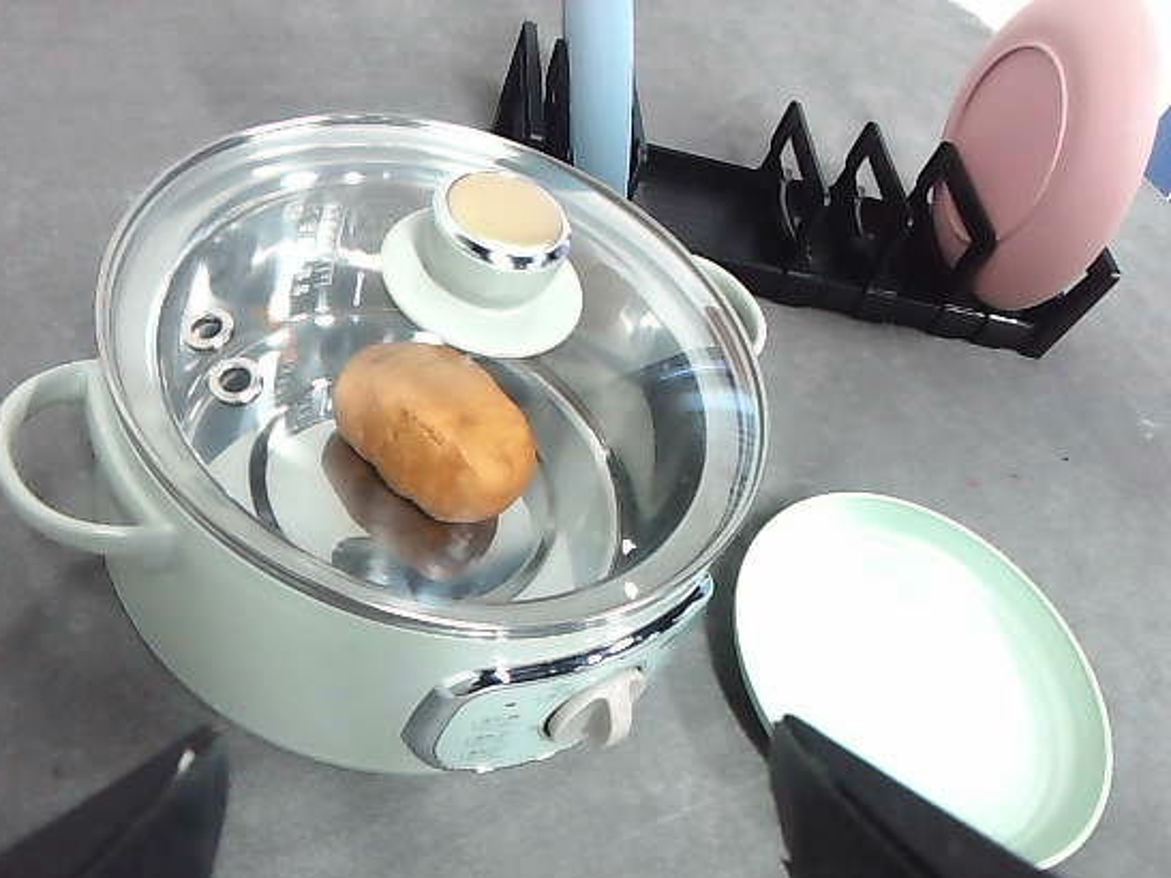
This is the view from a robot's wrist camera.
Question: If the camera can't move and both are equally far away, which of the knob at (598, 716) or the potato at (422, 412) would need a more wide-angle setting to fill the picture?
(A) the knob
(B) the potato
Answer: B

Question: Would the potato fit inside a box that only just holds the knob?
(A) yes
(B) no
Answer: B

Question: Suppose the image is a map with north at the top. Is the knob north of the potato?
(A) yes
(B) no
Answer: B

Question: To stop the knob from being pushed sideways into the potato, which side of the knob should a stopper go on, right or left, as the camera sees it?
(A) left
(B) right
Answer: A

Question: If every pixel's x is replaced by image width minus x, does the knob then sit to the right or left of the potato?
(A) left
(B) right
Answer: A

